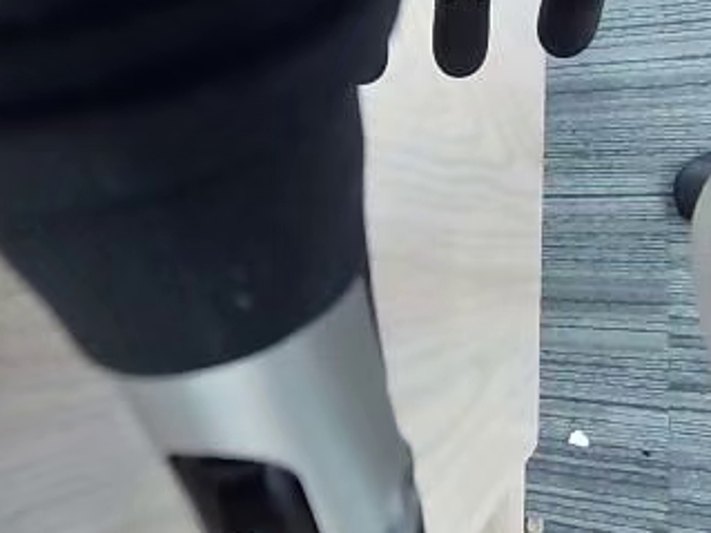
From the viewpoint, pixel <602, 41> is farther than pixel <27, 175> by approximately 53.4 centimeters.
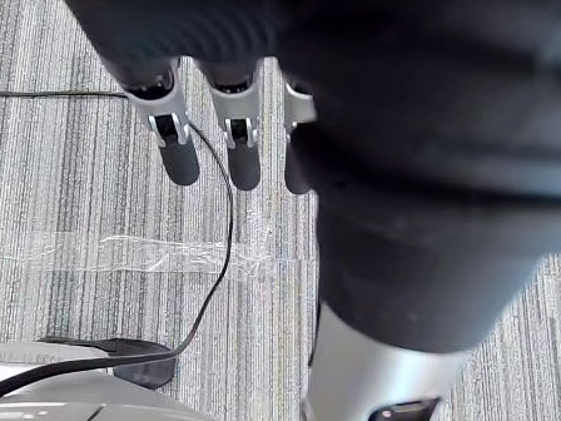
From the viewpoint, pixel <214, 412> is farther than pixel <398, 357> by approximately 48.9 centimeters.
